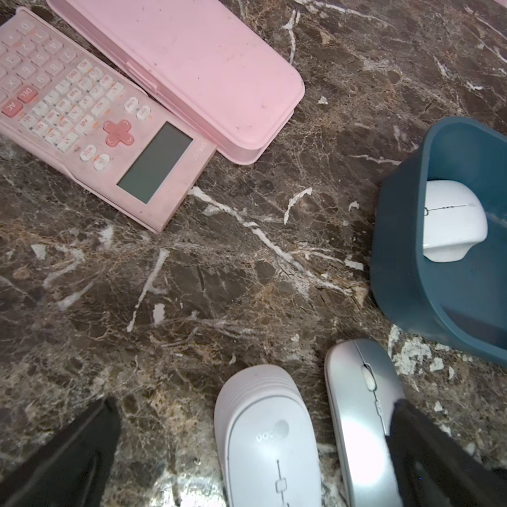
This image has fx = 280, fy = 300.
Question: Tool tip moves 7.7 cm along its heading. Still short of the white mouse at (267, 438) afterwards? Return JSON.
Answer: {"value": false}

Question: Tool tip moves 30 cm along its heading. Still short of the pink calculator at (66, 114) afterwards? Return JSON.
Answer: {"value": false}

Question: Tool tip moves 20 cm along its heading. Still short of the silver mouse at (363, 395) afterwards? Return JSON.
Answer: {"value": false}

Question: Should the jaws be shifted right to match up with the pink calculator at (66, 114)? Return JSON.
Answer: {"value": false}

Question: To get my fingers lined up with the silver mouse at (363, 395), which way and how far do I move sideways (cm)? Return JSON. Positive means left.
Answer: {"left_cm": -7.6}

